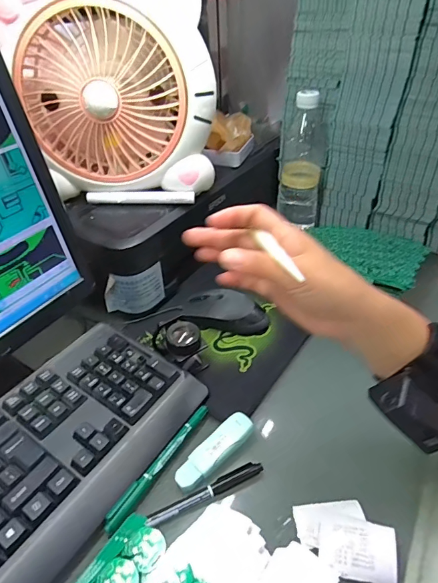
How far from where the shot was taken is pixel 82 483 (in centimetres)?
34.7

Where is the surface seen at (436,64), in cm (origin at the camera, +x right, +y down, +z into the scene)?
(27.9, -29.1, 51.3)

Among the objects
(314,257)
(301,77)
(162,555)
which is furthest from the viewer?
(301,77)

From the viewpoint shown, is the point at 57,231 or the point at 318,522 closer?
the point at 318,522

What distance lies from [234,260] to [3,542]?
0.277 m

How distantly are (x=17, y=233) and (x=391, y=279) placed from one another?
438mm

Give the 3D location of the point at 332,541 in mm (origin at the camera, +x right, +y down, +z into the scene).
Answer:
(90, 198, 317)

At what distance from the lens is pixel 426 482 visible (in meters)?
0.356

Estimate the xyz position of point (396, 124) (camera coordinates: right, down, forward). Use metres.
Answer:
(0.252, -0.237, 0.569)

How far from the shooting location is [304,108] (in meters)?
0.591

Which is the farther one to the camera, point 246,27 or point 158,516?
point 246,27

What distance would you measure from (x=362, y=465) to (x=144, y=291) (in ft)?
1.034

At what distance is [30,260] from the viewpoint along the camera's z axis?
1.369ft

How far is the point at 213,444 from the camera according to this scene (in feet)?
1.225

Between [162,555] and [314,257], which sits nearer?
[162,555]

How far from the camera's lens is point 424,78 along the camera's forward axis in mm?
527

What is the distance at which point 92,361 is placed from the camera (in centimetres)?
43.5

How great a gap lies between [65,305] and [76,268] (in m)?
0.045

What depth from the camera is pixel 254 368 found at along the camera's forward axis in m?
0.464

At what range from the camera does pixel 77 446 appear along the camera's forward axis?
364 mm

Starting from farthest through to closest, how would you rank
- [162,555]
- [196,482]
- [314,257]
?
[196,482]
[314,257]
[162,555]

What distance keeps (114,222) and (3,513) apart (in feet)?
1.077

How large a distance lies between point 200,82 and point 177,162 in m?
0.099
